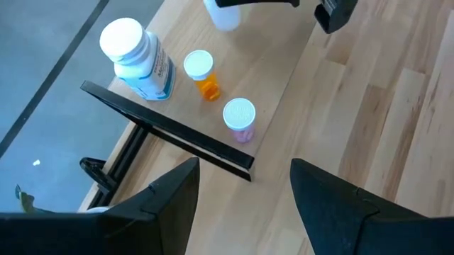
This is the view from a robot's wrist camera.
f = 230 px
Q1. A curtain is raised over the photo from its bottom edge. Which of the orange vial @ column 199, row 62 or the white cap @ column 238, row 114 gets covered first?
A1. the white cap

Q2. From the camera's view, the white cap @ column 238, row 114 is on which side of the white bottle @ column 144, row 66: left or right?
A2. right

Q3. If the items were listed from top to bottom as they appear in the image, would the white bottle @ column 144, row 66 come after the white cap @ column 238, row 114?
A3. no

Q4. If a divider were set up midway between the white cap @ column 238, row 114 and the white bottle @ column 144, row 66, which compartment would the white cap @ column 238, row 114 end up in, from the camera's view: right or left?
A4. right

